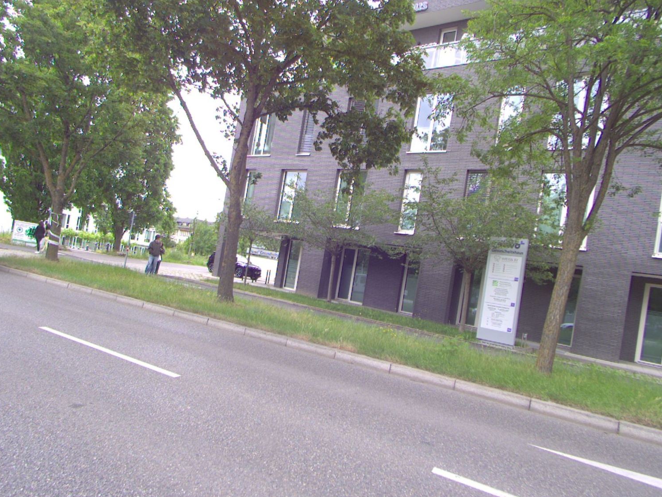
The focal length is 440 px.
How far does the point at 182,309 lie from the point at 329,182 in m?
13.3

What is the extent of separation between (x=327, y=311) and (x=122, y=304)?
557 centimetres

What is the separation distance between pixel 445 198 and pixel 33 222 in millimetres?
26828

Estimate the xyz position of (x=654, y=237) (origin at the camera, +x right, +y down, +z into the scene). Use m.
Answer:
(10.26, -0.31, 14.62)

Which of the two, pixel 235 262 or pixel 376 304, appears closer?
pixel 235 262

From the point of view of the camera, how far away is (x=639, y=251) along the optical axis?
582 inches

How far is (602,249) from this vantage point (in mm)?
15325

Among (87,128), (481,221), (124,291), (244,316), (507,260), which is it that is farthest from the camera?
(87,128)

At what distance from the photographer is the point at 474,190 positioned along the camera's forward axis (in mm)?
18220

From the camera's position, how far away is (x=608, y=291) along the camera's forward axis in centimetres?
1506

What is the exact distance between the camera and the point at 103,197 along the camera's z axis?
107 feet

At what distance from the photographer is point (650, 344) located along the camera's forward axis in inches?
618

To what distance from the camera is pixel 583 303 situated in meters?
15.4

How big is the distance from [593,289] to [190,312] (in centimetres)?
1330

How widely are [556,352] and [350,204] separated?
1177 centimetres

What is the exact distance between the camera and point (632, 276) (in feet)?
48.7

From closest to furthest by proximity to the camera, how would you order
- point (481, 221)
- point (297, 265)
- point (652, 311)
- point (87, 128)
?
point (481, 221) → point (87, 128) → point (652, 311) → point (297, 265)

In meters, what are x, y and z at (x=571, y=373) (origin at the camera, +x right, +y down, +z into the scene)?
(4.54, 2.29, 8.53)

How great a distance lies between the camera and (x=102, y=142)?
16470mm

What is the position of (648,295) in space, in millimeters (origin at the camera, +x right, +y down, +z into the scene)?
(10970, 1580, 15876)

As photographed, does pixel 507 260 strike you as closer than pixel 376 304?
Yes

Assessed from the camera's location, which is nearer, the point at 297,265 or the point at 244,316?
the point at 244,316

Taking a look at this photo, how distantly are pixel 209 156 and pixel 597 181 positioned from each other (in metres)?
8.83
